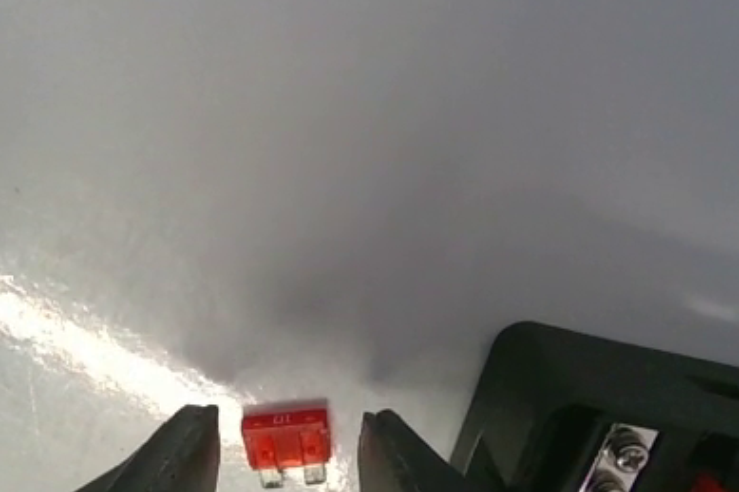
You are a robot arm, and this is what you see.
With respect to the gripper tips, the lateral displacement of the small red fuse at <285, 441> is 2 mm right.
The camera sees the small red fuse at <285, 441> at a depth of 164 mm.
